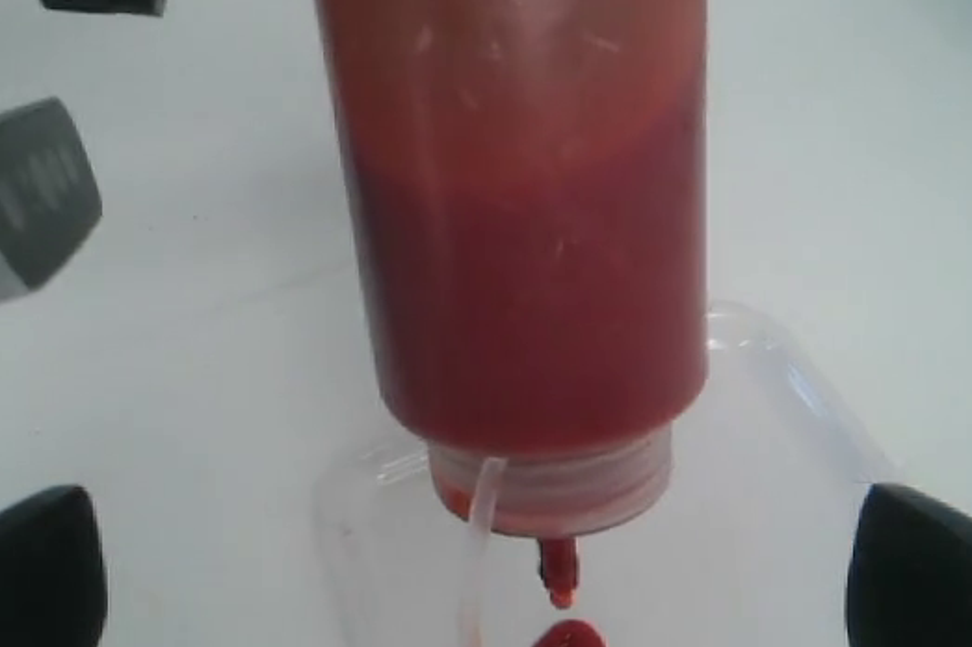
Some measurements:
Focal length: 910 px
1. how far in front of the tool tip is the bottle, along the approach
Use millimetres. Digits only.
38
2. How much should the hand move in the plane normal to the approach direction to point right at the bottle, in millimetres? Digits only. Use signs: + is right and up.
(+7, +63)
